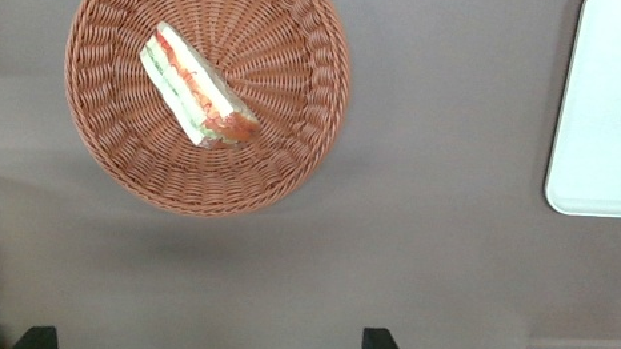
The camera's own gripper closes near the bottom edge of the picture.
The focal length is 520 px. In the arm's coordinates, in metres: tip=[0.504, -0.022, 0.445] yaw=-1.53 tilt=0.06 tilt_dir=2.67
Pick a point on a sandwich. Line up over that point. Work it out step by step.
Sandwich: at (215, 117)
Where the gripper would land: (252, 131)
Offset right in the image ≈ -0.030 m
Offset up in the image ≈ 0.031 m
Image right, in the arm's axes = (cos(yaw), sin(yaw)) = (cos(-1.53), sin(-1.53)) = (0.041, -0.999)
Image up, in the arm's axes = (-sin(yaw), cos(yaw)) = (0.999, 0.041)
Move = offset right · image right + offset up · image up = -0.030 · (0.041, -0.999) + 0.031 · (0.999, 0.041) = (0.030, 0.031) m
New position = tip + move = (0.504, -0.022) + (0.030, 0.031) = (0.534, 0.009) m
Distance to move = √(0.030² + 0.031²) = 0.043 m
Already lined up (within 0.02 m)? 0.043 ≥ 0.02, so no
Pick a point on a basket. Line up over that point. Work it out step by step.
Basket: at (244, 3)
Where the gripper would land: (252, 131)
Offset right in the image ≈ -0.006 m
Offset up in the image ≈ 0.139 m
Image right, in the arm's axes = (cos(yaw), sin(yaw)) = (cos(-1.53), sin(-1.53)) = (0.041, -0.999)
Image up, in the arm's axes = (-sin(yaw), cos(yaw)) = (0.999, 0.041)
Move = offset right · image right + offset up · image up = -0.006 · (0.041, -0.999) + 0.139 · (0.999, 0.041) = (0.139, 0.012) m
New position = tip + move = (0.504, -0.022) + (0.139, 0.012) = (0.643, -0.010) m
Distance to move = √(0.139² + 0.012²) = 0.140 m
Already lined up (within 0.02 m)? 0.140 ≥ 0.02, so no
